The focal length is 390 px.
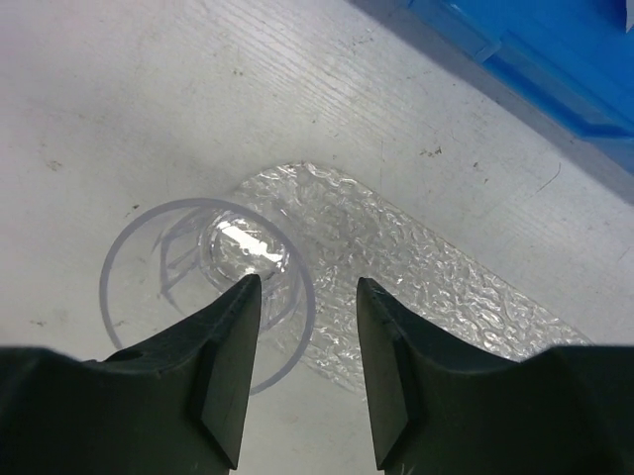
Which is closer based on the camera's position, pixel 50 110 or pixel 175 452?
pixel 175 452

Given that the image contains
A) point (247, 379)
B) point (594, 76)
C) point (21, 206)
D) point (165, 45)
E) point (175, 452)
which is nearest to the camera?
point (175, 452)

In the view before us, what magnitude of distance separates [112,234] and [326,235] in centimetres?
13.2

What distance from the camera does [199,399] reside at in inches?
2.83

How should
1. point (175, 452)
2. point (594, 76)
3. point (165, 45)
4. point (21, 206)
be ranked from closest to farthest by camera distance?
point (175, 452) → point (594, 76) → point (165, 45) → point (21, 206)

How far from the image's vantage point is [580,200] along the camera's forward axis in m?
0.23

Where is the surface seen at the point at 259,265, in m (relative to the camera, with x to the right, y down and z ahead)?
(-0.035, 0.018, 0.244)

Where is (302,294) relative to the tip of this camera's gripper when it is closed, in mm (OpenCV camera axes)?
(-5, 18, 98)

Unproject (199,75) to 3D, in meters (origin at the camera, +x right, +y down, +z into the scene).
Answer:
(-0.064, -0.089, 0.216)

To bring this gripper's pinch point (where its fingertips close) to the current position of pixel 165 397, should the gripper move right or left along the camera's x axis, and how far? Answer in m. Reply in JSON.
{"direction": "left", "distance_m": 0.018}

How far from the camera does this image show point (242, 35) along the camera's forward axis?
0.689ft

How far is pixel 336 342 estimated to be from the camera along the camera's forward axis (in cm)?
25.4

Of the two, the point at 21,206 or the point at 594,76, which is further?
the point at 21,206

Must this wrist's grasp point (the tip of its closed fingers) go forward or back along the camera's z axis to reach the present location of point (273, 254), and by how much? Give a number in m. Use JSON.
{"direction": "forward", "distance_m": 0.093}

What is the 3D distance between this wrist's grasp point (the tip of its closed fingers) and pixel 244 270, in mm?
105

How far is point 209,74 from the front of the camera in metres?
0.21

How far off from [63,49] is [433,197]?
0.738 ft

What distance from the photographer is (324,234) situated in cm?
23.7

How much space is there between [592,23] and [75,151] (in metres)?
0.29

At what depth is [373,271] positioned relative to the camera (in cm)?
24.2

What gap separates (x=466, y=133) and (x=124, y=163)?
0.654 feet

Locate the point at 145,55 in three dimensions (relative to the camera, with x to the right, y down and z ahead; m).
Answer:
(-0.094, -0.100, 0.214)

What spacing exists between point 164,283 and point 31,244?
0.09m

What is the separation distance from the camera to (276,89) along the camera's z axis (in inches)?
8.54

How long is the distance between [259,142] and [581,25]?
7.20 inches

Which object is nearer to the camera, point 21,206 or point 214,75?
point 214,75

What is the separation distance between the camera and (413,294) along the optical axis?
24.5 cm
